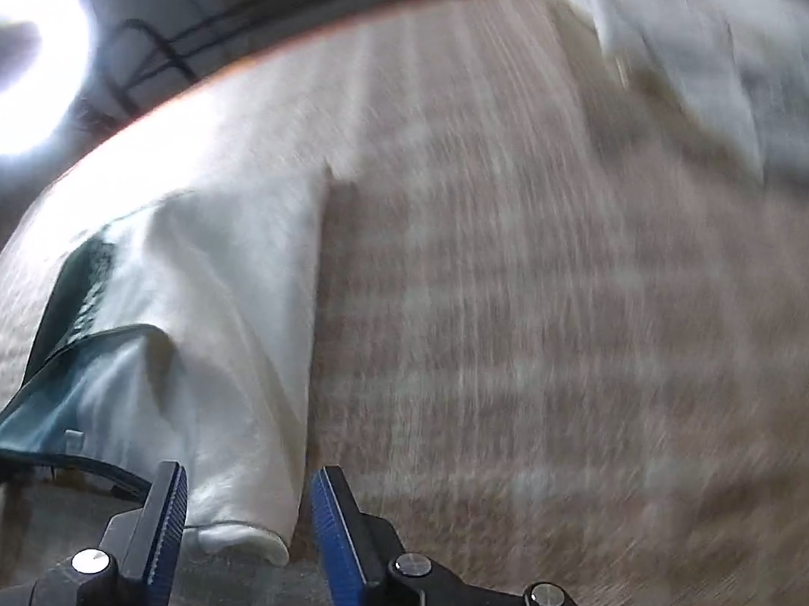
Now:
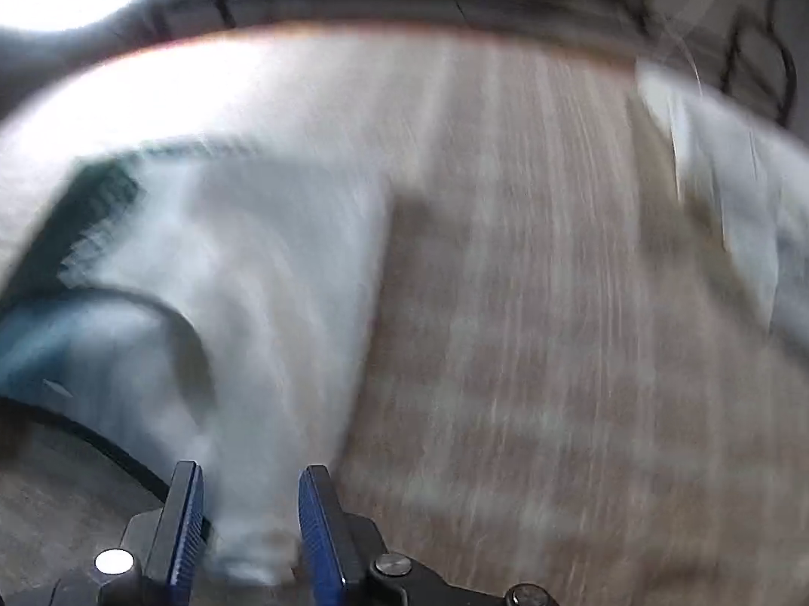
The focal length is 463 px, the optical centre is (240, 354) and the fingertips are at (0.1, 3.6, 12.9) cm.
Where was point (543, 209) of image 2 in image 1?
[479, 153]
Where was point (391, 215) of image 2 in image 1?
[323, 213]
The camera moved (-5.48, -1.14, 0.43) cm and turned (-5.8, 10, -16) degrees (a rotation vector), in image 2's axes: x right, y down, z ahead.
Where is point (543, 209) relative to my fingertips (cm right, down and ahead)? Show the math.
Match in image 1: (479, 153)
Lens distortion: too large to triangulate
Estimated depth ≈ 21.5 cm
Right of the camera ≈ 17.4 cm
Down from the camera ≈ -8.3 cm
From the fingertips = (right, down, depth) − fingertips = (17.4, -8.3, 21.5) − (0.1, 3.6, 12.9) = (17.3, -11.9, 8.6) cm
Between the fingers? no
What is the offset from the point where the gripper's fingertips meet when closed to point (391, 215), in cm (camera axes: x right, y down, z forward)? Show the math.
Match in image 1: (323, 213)
Lens distortion: small
With the camera's turn undone = (323, 213) rotated by (5.8, -10, 16) degrees = (286, 182)
Shift in x = 286 − 391 = -105 px
Pixels from centre = 286 − 240 = 46 px
Depth = (focal length × move right − pixels from centre × move ahead) / shift = (463 × (-5.48) − 46 × 0.43) / (-105) = (-2537.24 − 19.78) / (-105) = -2557.02 / (-105) = 24.4 cm
Right of the camera ≈ 8.5 cm
Down from the camera ≈ -7.8 cm
From the fingertips = (right, down, depth) − fingertips = (8.5, -7.8, 24.4) − (0.1, 3.6, 12.9) = (8.4, -11.4, 11.5) cm
Between the fingers? no
